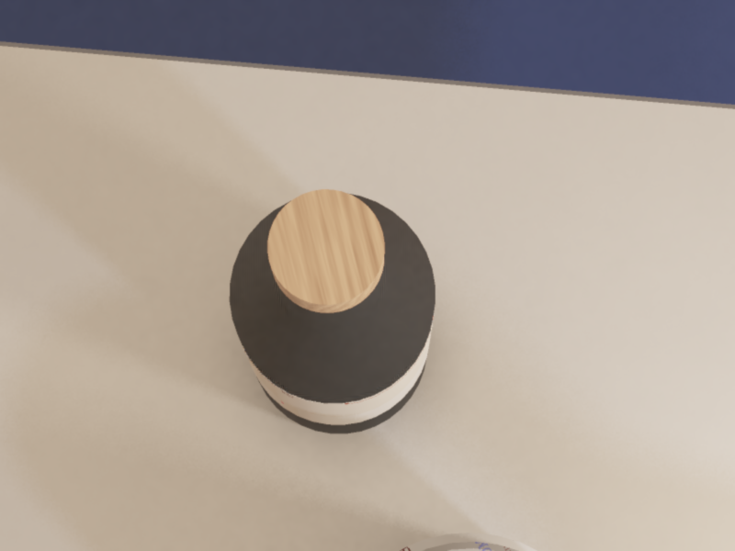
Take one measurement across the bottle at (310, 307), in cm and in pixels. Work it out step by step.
Physical size ≈ 5.9 cm
Opposite edges: (229, 294), (431, 328)
Size in pixels = √((431 - 229)² + (328 - 294)²) = 205 px
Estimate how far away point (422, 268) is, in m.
0.780
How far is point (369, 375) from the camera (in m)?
0.777
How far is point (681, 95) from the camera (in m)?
1.620
